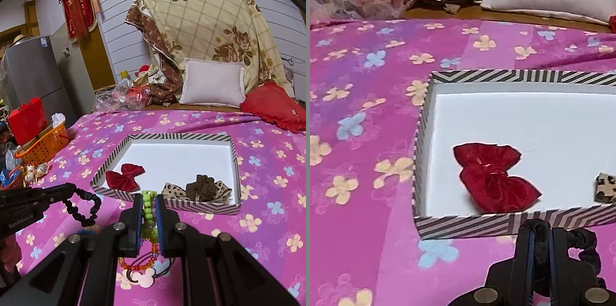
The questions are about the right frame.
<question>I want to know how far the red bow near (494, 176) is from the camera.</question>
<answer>roughly 27.4 cm</answer>
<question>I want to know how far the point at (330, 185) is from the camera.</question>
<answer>roughly 30.9 cm</answer>
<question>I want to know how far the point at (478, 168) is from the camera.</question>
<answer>roughly 26.7 cm</answer>
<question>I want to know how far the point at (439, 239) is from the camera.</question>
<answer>roughly 26.0 cm</answer>
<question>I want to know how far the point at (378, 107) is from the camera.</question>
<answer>roughly 39.8 cm</answer>
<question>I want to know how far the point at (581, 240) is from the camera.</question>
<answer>roughly 14.5 cm</answer>
